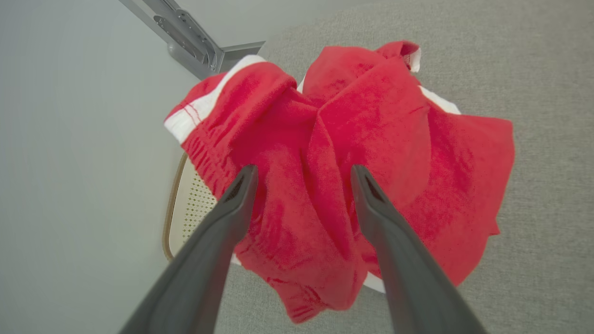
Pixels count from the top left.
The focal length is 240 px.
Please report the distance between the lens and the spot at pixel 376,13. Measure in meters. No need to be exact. About 0.26m
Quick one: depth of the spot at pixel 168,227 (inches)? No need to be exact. About 21in
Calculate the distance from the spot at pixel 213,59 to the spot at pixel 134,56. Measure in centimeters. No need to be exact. About 28cm
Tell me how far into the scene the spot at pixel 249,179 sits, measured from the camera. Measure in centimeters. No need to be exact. About 9cm
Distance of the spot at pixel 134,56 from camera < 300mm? No
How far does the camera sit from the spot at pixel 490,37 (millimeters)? About 203mm
